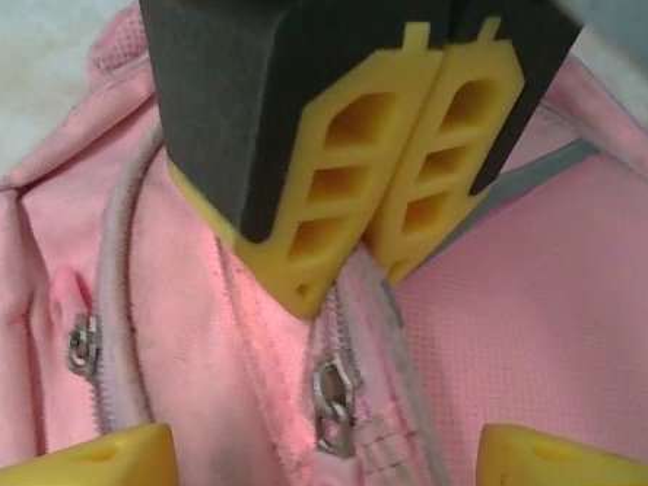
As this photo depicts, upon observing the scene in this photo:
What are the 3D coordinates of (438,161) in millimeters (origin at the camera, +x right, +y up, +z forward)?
(21, 15, 104)

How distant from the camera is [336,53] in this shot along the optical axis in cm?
7.0

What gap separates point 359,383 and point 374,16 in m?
0.062

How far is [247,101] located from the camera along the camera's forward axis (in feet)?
0.238

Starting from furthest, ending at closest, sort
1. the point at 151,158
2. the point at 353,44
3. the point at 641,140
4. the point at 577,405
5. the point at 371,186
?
the point at 641,140 > the point at 577,405 > the point at 151,158 > the point at 371,186 > the point at 353,44

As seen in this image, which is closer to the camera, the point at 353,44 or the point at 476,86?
the point at 353,44

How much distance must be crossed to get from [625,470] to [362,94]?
6.0cm

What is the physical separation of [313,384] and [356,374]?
10 millimetres

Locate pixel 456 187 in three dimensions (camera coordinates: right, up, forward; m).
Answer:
(0.025, 0.010, 0.107)

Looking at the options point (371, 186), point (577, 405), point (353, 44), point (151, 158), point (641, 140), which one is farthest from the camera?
point (641, 140)

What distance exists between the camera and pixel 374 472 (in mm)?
101

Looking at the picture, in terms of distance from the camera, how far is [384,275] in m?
0.112

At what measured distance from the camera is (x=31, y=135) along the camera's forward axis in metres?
0.246

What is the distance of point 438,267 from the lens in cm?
18.4

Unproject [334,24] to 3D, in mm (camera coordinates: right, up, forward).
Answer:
(1, 26, 68)

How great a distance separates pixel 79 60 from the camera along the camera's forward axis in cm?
26.9

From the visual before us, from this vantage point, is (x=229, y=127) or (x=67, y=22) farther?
(x=67, y=22)

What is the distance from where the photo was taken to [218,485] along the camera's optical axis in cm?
11.2

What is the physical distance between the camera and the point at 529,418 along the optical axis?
0.170 m

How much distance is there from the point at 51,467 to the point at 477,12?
8.4 cm

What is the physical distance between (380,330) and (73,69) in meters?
0.228

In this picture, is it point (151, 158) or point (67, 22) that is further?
point (67, 22)
